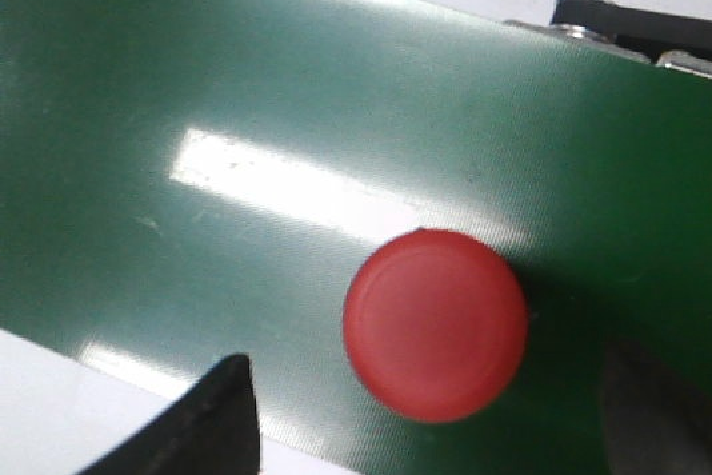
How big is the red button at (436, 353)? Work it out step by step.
Physical size ≈ 4.2 cm
Endpoints: (436, 231), (436, 420)
Size in the image = 420 - 231 = 189 px
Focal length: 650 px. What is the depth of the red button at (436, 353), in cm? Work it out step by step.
Depth = focal length · physical size / size in the image = 650 · 4.2 / 189 = 14.4 cm
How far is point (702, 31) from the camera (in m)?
0.216
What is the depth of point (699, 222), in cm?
19.9
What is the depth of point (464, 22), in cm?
21.4
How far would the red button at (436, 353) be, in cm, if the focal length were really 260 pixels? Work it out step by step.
Depth = focal length · physical size / size in the image = 260 · 4.2 / 189 = 5.8 cm
